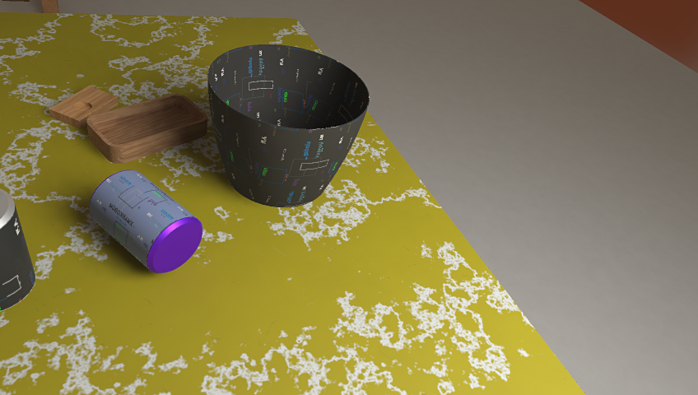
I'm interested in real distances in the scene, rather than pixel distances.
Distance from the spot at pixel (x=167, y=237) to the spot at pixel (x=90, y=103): 34.4 cm
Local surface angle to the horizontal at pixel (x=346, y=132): 86°
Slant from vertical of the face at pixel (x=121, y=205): 53°
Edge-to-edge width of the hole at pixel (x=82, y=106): 2.5 cm
